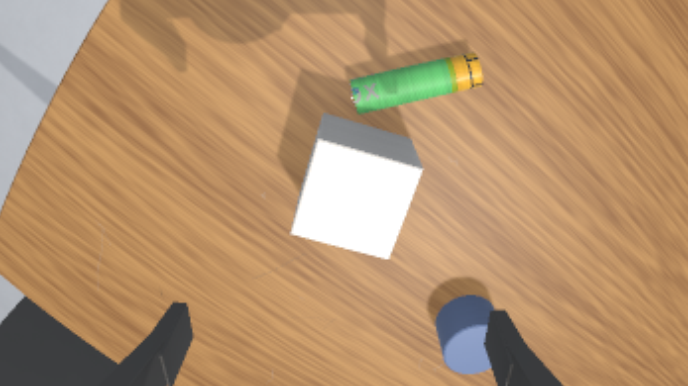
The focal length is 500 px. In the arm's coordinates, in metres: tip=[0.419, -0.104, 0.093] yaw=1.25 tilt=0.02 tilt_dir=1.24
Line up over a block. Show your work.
Block: at (357, 187)
Going straight down, the gripper lands at: (340, 213)
Error right in the picture ≈ 0.007 m
Error up in the picture ≈ 0.013 m
Picture right, in the arm's axes = (cos(yaw), sin(yaw)) = (cos(1.25), sin(1.25)) = (0.315, 0.949)
Picture up, in the arm's axes = (-sin(yaw), cos(yaw)) = (-0.949, 0.315)
Move = error right × picture right + error up × picture up = 0.007 × (0.315, 0.949) + 0.013 × (-0.949, 0.315) = (-0.010, 0.011) m
Target = tip + move = (0.419, -0.104) + (-0.010, 0.011) = (0.409, -0.093) m
Length of the move = √((-0.010)² + 0.011²) = 0.015 m
Lined up before moving (within 0.02 m)? 0.015 < 0.02, so yes
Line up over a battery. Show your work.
Battery: at (417, 82)
Going straight down, the gripper lands at: (340, 213)
Error right in the picture ≈ 0.036 m
Error up in the picture ≈ 0.055 m
Picture right, in the arm's axes = (cos(yaw), sin(yaw)) = (cos(1.25), sin(1.25)) = (0.315, 0.949)
Picture up, in the arm's axes = (-sin(yaw), cos(yaw)) = (-0.949, 0.315)
Move = error right × picture right + error up × picture up = 0.036 × (0.315, 0.949) + 0.055 × (-0.949, 0.315) = (-0.041, 0.051) m
Target = tip + move = (0.419, -0.104) + (-0.041, 0.051) = (0.378, -0.053) m
Length of the move = √((-0.041)² + 0.051²) = 0.065 m
Lined up before moving (within 0.02 m)? 0.065 ≥ 0.02, so no
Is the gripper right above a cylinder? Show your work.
Cylinder: at (464, 333)
Going straight down, the gripper lands at: (340, 213)
Error right in the picture ≈ 0.072 m
Error up in the picture ≈ -0.086 m
Picture right, in the arm's axes = (cos(yaw), sin(yaw)) = (cos(1.25), sin(1.25)) = (0.315, 0.949)
Picture up, in the arm's axes = (-sin(yaw), cos(yaw)) = (-0.949, 0.315)
Move = error right × picture right + error up × picture up = 0.072 × (0.315, 0.949) + (-0.086) × (-0.949, 0.315) = (0.104, 0.041) m
Target = tip + move = (0.419, -0.104) + (0.104, 0.041) = (0.523, -0.063) m
Length of the move = √(0.104² + 0.041²) = 0.112 m
Lined up (within 0.02 m)? 0.112 ≥ 0.02, so no
